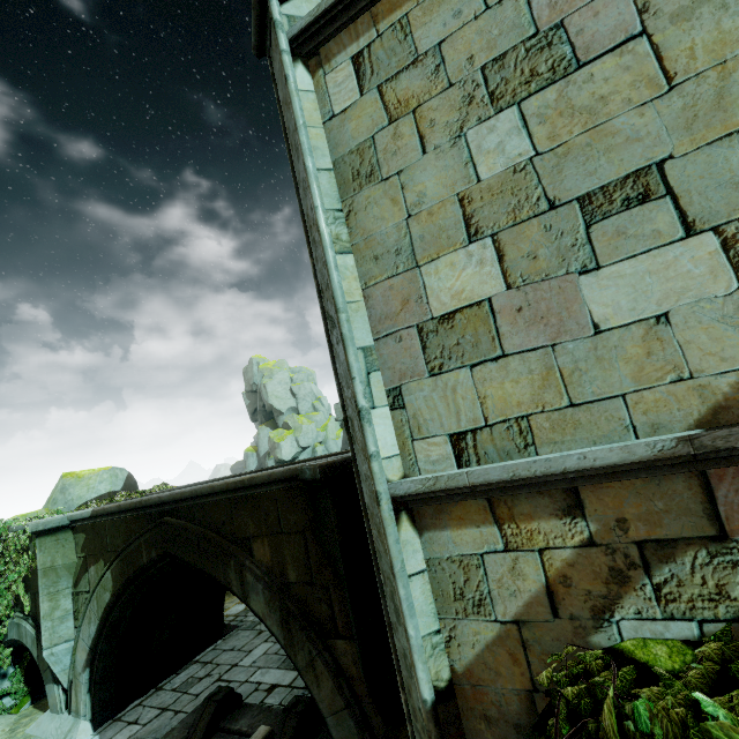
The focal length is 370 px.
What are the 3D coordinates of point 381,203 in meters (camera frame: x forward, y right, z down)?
(3.30, 0.11, -1.48)

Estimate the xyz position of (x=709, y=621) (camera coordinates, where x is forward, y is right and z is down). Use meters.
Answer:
(2.15, 1.98, 1.47)

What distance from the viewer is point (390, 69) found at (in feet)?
11.0

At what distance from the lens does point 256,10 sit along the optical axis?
3.88 metres

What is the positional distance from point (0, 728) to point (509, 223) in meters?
16.4

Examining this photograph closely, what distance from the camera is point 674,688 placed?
1824mm

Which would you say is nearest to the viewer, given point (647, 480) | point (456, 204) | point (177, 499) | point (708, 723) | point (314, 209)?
point (708, 723)

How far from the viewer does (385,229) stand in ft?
10.7

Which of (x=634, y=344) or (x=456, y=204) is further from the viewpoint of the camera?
(x=456, y=204)

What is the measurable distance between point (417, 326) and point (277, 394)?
4756 cm

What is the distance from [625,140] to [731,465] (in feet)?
7.07

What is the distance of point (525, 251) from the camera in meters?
2.72

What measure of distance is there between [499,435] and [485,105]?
8.49 ft

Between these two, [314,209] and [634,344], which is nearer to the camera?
[634,344]

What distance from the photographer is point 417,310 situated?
3084 millimetres

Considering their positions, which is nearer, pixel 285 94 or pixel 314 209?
pixel 314 209

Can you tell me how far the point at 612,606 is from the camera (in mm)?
2361

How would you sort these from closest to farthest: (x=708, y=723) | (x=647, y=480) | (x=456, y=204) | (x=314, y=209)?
(x=708, y=723), (x=647, y=480), (x=456, y=204), (x=314, y=209)

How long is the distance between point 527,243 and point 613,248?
550 mm

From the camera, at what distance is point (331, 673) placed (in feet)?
19.3

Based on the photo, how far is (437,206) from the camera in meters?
3.06

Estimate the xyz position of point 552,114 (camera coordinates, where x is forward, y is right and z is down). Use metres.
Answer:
(2.70, 1.34, -1.86)

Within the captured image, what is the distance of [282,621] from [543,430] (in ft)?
19.9
